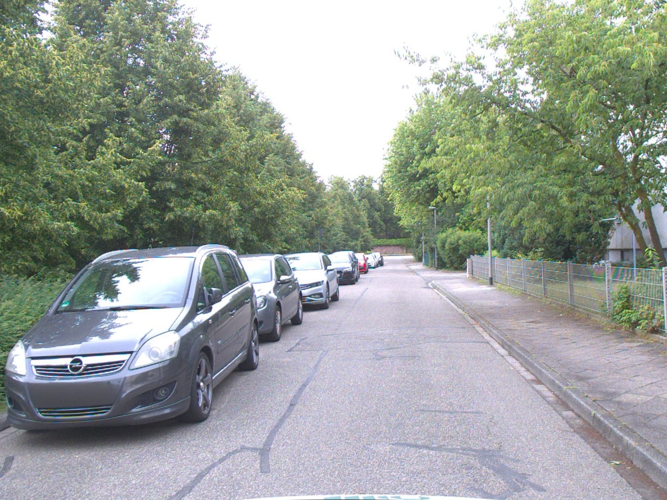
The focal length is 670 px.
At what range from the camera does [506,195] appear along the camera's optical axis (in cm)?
1233

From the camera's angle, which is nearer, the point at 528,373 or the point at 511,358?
the point at 528,373

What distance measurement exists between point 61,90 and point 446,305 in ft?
37.2

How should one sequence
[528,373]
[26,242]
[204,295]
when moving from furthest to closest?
[26,242], [528,373], [204,295]

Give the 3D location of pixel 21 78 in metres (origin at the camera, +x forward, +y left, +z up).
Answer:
(9.15, 4.23, 2.22)

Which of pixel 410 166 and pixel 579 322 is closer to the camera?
pixel 579 322

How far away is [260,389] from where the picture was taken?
762 centimetres

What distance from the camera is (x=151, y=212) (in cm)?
1746

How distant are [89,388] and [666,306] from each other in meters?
7.70

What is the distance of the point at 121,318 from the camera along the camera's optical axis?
19.8ft

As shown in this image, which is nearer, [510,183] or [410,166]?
[510,183]

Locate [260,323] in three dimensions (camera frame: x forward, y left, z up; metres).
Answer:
(9.48, 1.03, -0.98)

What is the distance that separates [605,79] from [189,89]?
11665 mm

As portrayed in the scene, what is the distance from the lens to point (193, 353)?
6049mm

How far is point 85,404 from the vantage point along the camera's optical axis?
5.41 metres

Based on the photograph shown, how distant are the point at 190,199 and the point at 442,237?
29.2 metres

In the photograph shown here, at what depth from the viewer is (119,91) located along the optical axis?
18.0m

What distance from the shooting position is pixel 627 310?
10.5 metres

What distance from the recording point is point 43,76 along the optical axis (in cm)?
1036

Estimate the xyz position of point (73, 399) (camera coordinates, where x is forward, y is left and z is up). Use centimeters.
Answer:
(545, 209, -115)

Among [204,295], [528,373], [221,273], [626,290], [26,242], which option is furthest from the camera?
[26,242]

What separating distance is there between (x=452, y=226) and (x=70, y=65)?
4132 centimetres

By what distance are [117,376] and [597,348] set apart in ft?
21.1
